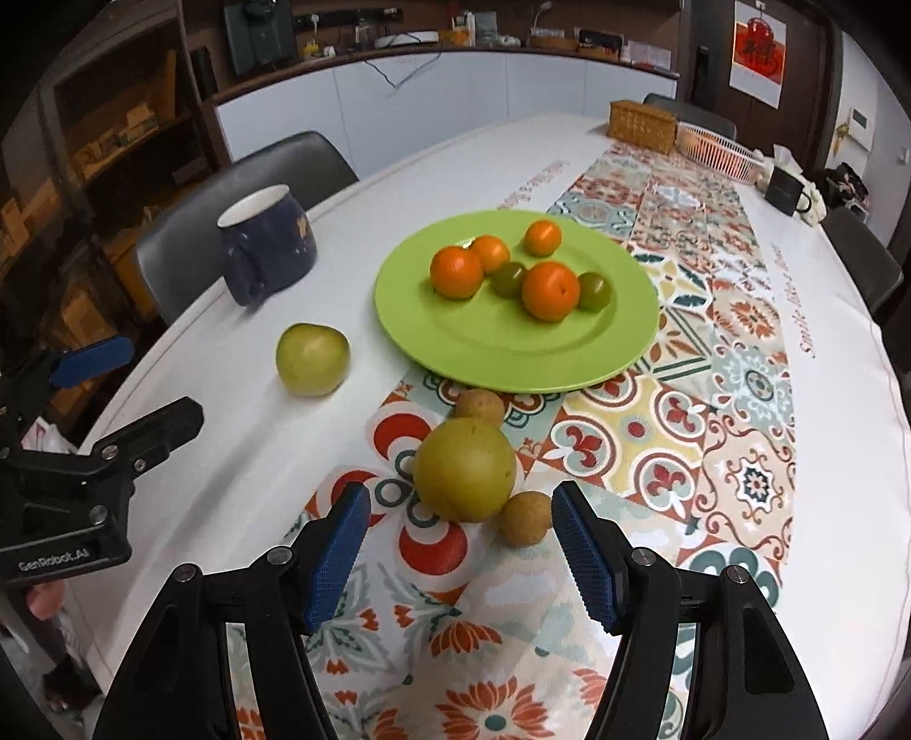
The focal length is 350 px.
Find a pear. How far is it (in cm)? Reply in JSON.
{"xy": [465, 468], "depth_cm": 14.4}
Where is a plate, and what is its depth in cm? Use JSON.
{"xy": [512, 358], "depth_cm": 21.4}
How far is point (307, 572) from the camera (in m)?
0.07
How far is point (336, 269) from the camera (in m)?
0.31
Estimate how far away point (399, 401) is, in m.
0.22
